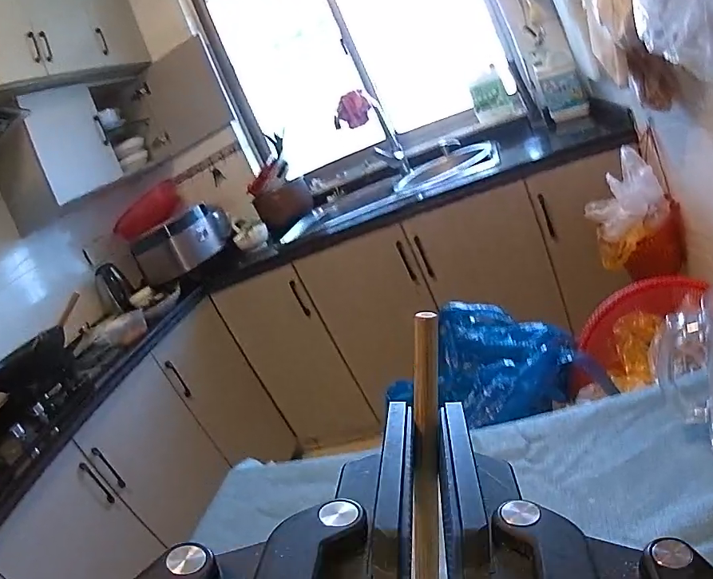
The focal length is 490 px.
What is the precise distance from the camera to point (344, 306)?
1.53 meters

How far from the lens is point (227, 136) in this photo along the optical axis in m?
1.96

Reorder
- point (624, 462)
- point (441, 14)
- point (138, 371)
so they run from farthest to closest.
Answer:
point (441, 14)
point (138, 371)
point (624, 462)

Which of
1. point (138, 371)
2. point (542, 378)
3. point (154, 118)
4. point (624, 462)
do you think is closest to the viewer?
point (624, 462)

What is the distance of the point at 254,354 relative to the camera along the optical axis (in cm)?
171.1

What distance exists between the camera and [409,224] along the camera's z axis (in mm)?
1373

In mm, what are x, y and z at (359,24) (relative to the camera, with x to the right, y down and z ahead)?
(-12, -1042, 1737)

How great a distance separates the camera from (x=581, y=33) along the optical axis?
44.41 inches

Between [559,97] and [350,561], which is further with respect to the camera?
[559,97]

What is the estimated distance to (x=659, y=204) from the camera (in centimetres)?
93.5

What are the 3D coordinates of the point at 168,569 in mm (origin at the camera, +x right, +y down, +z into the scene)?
(-31, 44, 65)

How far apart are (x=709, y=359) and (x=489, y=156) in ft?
3.98

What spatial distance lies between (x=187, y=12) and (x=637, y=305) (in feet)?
6.60

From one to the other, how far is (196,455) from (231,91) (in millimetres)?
1462

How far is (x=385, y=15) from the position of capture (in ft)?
5.57

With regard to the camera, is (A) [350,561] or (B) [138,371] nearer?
(A) [350,561]

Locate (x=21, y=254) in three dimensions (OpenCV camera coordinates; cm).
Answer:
(-124.5, -12.6, 150.3)

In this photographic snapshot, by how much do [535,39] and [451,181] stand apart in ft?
2.06

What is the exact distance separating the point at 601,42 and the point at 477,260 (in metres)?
0.72

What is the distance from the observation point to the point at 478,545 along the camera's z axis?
73mm

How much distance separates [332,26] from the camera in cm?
177.1

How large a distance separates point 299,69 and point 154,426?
57.32 inches

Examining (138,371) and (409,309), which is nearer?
(138,371)
